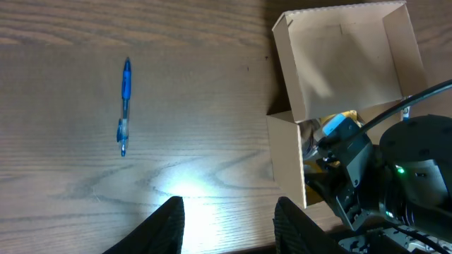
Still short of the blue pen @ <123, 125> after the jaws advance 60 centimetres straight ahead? No
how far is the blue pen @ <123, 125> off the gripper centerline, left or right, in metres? Left by 0.157 metres
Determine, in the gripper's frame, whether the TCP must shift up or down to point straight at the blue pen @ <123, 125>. Down
